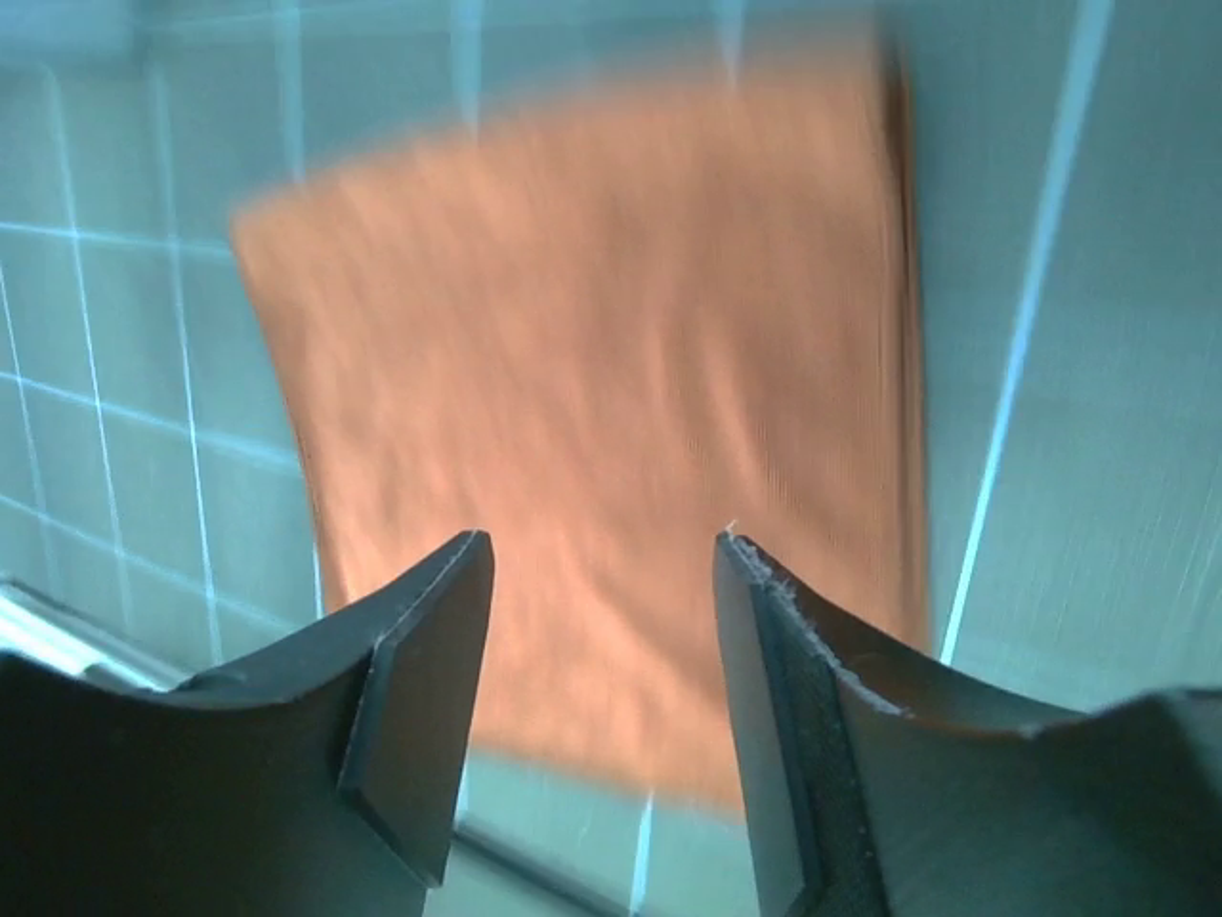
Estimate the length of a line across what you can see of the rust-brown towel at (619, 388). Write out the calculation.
Actual span: about 29.1 cm
Edges: (546, 102), (727, 809)
Span in pixels = sqrt((727 - 546)^2 + (809 - 102)^2) = 730 px
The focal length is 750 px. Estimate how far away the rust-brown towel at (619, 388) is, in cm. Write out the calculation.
Depth = focal length * actual span / span in pixels = 750 * 29.1 / 730 = 29.9 cm
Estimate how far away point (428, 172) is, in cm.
30.5
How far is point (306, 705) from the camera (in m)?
0.063
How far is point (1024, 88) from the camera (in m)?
0.203
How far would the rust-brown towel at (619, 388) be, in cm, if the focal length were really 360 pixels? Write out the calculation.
Depth = focal length * actual span / span in pixels = 360 * 29.1 / 730 = 14.4 cm
